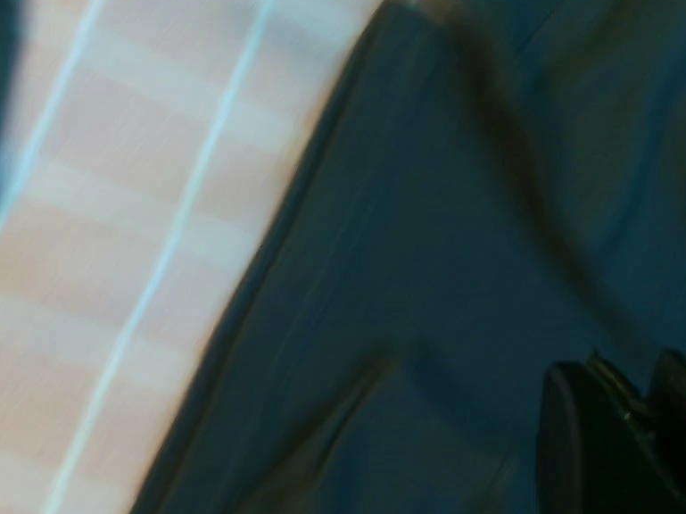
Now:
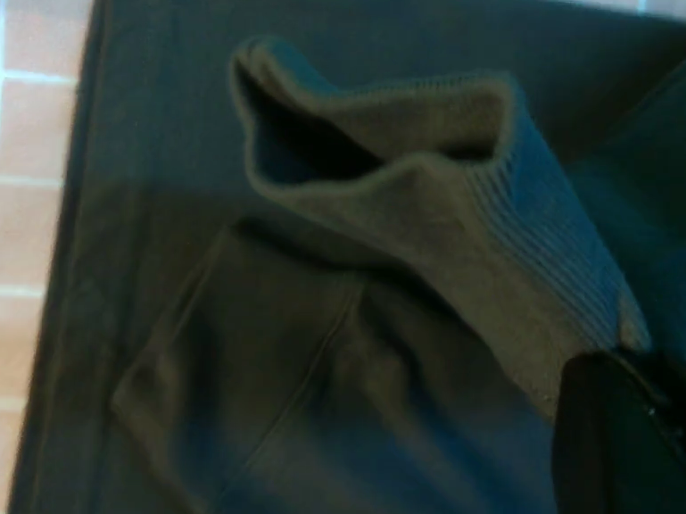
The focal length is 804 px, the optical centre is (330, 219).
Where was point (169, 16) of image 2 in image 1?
[403, 105]
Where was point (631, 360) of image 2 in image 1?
on the gripper
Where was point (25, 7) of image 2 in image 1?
[264, 51]
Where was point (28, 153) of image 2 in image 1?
[226, 200]
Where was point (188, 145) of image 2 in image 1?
[387, 238]
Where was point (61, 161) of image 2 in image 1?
[255, 218]
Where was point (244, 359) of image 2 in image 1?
[385, 475]
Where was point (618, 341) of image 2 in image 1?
on the gripper
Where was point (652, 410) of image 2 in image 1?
on the gripper
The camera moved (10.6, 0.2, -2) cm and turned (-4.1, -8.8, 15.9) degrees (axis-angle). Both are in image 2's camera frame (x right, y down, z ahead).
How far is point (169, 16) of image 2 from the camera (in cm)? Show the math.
Match in image 1: (403, 105)
Lens distortion: small
With the camera's turn undone = (403, 105) rotated by (4.1, 8.8, -15.9) degrees = (487, 9)
Shift in x = 487 - 169 = 318 px
Pixels from centre = 487 - 330 = 157 px
Depth = (focal length · move right - pixels from centre · move ahead) / shift = (804 · 10.6 - 157 · (-2)) / 318 = (8522.4 - (-314)) / 318 = 8836.4 / 318 = 27.8 cm
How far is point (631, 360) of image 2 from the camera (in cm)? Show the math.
Match in image 1: it moves with the camera, so can't triangulate
Depth ≈ 11.3 cm
